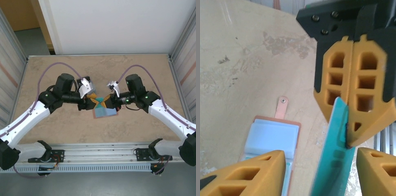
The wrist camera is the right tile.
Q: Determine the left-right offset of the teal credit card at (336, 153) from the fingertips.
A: 0.009 m to the right
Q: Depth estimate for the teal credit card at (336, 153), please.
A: approx. 0.087 m
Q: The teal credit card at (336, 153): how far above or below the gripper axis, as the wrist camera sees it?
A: 0.006 m up
